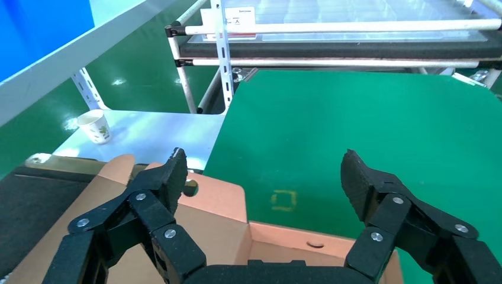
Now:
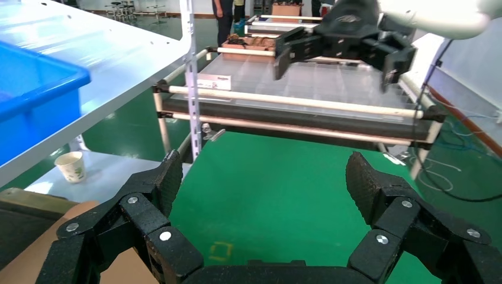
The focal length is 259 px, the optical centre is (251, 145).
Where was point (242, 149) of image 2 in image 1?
[283, 86]
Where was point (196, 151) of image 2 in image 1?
[227, 95]
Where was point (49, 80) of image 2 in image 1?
out of view
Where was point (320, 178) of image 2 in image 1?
[384, 111]
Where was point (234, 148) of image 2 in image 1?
[273, 86]
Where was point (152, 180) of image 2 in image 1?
on the gripper
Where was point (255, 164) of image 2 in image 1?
[302, 101]
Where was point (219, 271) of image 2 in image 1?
on the gripper
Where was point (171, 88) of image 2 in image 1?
[187, 29]
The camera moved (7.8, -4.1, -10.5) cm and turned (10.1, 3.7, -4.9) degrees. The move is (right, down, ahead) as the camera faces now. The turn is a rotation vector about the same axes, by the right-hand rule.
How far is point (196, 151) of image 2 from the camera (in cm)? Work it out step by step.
In image 1: (227, 95)
Lens distortion: small
With the camera's turn undone = (227, 95) rotated by (-10.1, -3.7, 4.9) degrees = (213, 138)
Parallax in x = 213 − 196 = 17 px
Pixels from centre = 213 − 251 = -38 px
Depth = (focal length × move right − pixels from centre × move ahead) ÷ parallax = (259 × 7.8 − (-38) × (-10.5)) ÷ 17 = (2020.2 − 399) ÷ 17 = 1621.2 ÷ 17 = 95.4 cm
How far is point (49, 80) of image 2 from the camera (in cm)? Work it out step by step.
In image 1: out of view, so can't triangulate
Depth by eye ≈ 37.5 cm
